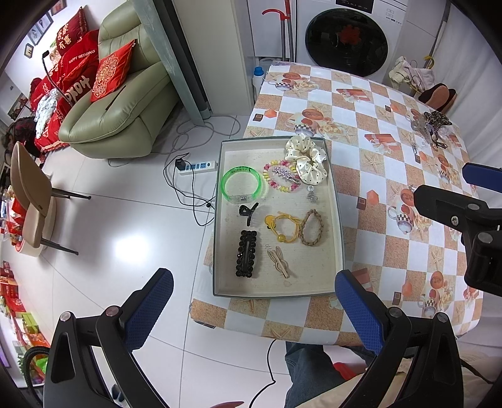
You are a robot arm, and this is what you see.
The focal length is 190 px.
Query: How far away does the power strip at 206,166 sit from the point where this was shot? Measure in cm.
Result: 104.5 cm.
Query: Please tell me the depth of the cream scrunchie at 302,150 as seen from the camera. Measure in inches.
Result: 13.7 in.
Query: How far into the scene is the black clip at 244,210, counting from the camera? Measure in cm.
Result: 34.0 cm.
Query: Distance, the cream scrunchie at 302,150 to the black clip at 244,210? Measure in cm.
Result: 15.8 cm.
